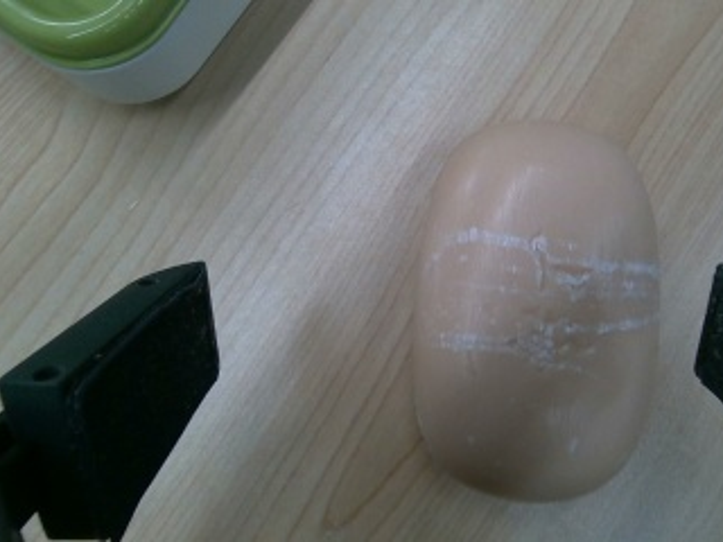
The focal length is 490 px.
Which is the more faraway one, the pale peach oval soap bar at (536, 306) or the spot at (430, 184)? spot at (430, 184)
